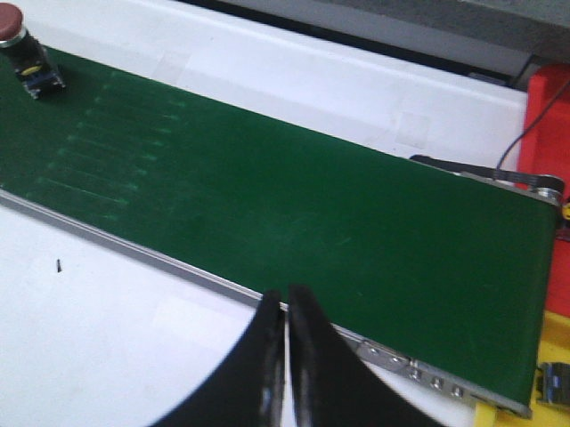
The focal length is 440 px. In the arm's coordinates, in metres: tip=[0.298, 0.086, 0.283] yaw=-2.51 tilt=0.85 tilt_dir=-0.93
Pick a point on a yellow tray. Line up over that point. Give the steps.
Yellow tray: at (555, 342)
Going straight down, the gripper lands at: (298, 392)
Error right in the picture ≈ 0.209 m
Error up in the picture ≈ 0.039 m
Picture right, in the arm's axes = (cos(yaw), sin(yaw)) = (cos(-2.51), sin(-2.51)) = (-0.807, -0.590)
Picture up, in the arm's axes = (-sin(yaw), cos(yaw)) = (0.590, -0.807)
Move = error right × picture right + error up × picture up = 0.209 × (-0.807, -0.590) + 0.039 × (0.590, -0.807) = (-0.146, -0.155) m
New position = tip + move = (0.298, 0.086) + (-0.146, -0.155) = (0.152, -0.069) m
Distance to move = √((-0.146)² + (-0.155)²) = 0.213 m
Lined up already (within 0.02 m)? 0.213 ≥ 0.02, so no
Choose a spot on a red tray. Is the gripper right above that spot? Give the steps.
Red tray: at (545, 149)
Going straight down, the gripper lands at: (298, 392)
Error right in the picture ≈ 0.250 m
Error up in the picture ≈ 0.222 m
Picture right, in the arm's axes = (cos(yaw), sin(yaw)) = (cos(-2.51), sin(-2.51)) = (-0.807, -0.590)
Picture up, in the arm's axes = (-sin(yaw), cos(yaw)) = (0.590, -0.807)
Move = error right × picture right + error up × picture up = 0.250 × (-0.807, -0.590) + 0.222 × (0.590, -0.807) = (-0.071, -0.327) m
New position = tip + move = (0.298, 0.086) + (-0.071, -0.327) = (0.227, -0.241) m
Distance to move = √((-0.071)² + (-0.327)²) = 0.335 m
Lined up (within 0.02 m)? 0.335 ≥ 0.02, so no
